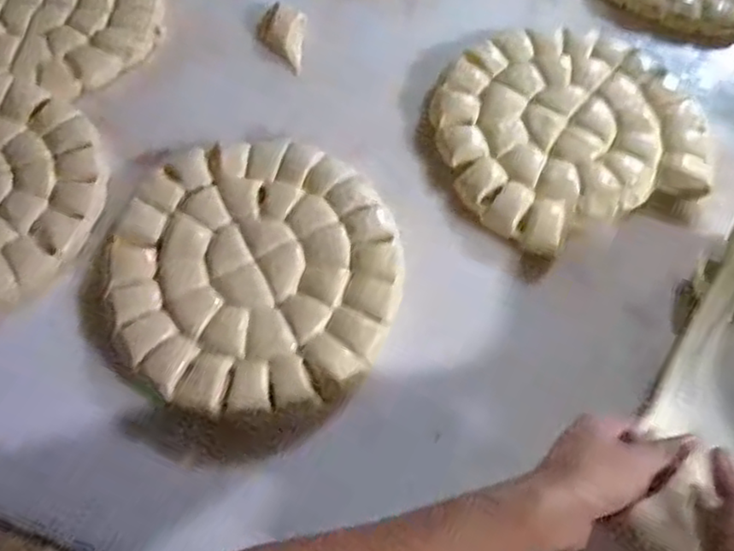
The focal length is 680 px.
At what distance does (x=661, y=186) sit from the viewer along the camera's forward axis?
676 millimetres

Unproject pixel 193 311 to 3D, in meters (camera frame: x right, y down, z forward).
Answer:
(-0.154, 0.029, 0.595)

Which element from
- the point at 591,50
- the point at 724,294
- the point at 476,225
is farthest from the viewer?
the point at 591,50

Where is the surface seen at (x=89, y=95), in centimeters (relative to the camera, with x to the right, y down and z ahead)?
(-29.6, -19.3, 69.2)

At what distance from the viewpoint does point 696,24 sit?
75.9 centimetres

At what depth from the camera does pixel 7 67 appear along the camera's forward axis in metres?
0.700

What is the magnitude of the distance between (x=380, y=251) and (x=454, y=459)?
18.8 cm

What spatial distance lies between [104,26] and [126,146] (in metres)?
0.148

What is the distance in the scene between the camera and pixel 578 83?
2.329ft

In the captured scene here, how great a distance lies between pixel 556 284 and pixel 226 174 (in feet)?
1.093

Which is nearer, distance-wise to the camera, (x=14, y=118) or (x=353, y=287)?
(x=353, y=287)

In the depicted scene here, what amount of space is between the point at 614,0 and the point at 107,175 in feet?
1.986

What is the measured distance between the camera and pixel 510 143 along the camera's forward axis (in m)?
0.687

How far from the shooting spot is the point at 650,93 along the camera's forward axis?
70.6 centimetres

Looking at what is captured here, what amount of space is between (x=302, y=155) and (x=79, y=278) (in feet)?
0.795

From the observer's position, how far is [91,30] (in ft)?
2.410

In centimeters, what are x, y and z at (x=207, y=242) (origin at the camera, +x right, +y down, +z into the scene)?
(-15.1, -3.4, 62.8)

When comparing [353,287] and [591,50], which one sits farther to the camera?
[591,50]

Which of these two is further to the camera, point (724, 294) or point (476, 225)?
point (476, 225)

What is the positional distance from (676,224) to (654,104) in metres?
0.132

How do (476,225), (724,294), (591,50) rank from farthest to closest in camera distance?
(591,50), (476,225), (724,294)

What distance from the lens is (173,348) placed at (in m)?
0.582

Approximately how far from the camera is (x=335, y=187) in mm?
648
